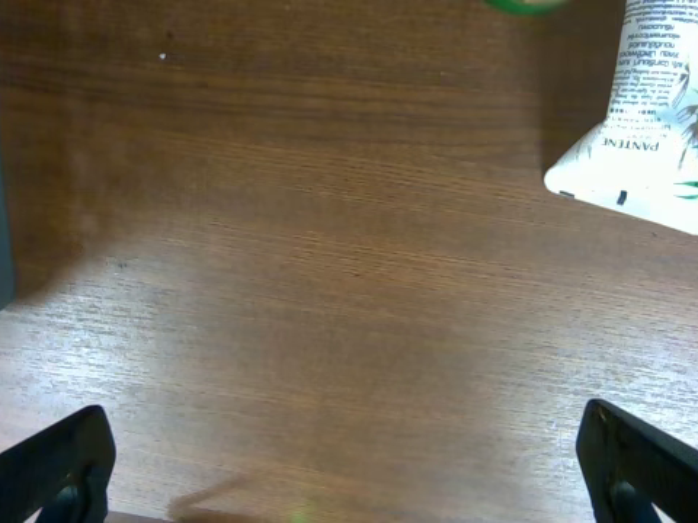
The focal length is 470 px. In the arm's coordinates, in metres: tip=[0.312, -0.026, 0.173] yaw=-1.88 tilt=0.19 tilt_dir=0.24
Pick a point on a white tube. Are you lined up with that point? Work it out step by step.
White tube: pixel (636, 167)
Where the gripper would land: (379, 228)
Error right in the image: about 0.112 m
Error up in the image: about 0.042 m
Image right, in the arm's axes = (cos(yaw), sin(yaw)) = (cos(-1.88), sin(-1.88)) = (-0.304, -0.953)
Image up, in the arm's axes = (-sin(yaw), cos(yaw)) = (0.953, -0.304)
Move = error right * image right + error up * image up = 0.112 * (-0.304, -0.953) + 0.042 * (0.953, -0.304) = (0.006, -0.120) m
New position = tip + move = (0.312, -0.026) + (0.006, -0.120) = (0.318, -0.146) m
Length of the move = sqrt(0.006^2 + (-0.120)^2) = 0.120 m
Lined up (within 0.02 m)? 0.120 >= 0.02, so no
